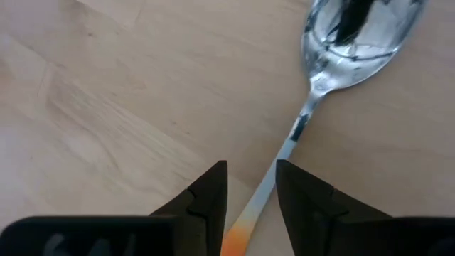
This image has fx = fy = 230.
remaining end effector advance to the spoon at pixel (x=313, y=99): 1.4 cm
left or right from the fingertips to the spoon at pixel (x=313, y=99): right
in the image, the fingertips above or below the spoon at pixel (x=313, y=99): below
